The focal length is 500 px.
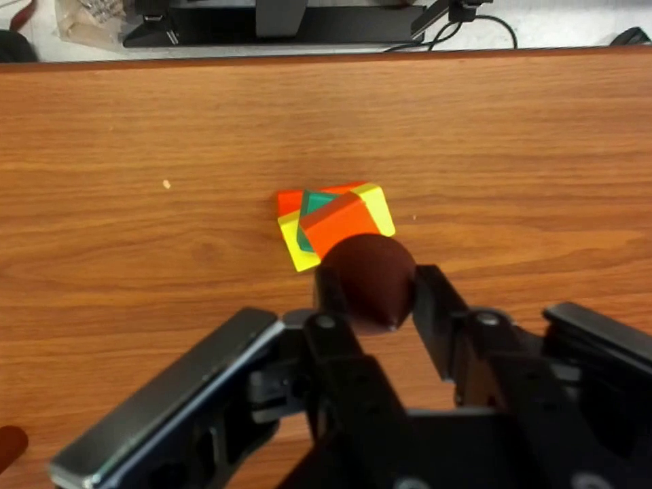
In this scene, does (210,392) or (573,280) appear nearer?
(210,392)

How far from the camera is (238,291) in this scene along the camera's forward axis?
33.3 cm

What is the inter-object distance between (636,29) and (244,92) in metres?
1.12

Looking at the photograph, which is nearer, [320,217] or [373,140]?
[320,217]

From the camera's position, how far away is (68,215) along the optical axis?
310 millimetres

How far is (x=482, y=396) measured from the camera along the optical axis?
0.11 meters

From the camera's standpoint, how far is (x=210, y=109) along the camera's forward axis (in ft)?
1.01

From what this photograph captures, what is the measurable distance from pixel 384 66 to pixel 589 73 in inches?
5.27

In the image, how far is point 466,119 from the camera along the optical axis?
329 millimetres

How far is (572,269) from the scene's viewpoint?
357mm

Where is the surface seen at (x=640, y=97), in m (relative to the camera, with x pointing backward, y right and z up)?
(-0.339, 0.206, 0.097)

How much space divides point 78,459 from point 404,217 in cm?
27.8

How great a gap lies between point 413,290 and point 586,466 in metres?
0.10

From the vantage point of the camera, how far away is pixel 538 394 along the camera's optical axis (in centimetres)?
9.1

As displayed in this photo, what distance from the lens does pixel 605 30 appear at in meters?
1.13

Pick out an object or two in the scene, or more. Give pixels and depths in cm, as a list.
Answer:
- short cone (375, 268): 17.2 cm
- top orange block (339, 223): 21.8 cm

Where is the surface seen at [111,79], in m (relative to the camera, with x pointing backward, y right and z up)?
(-0.299, -0.131, 0.101)

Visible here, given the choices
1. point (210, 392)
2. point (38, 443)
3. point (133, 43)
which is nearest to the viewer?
point (210, 392)
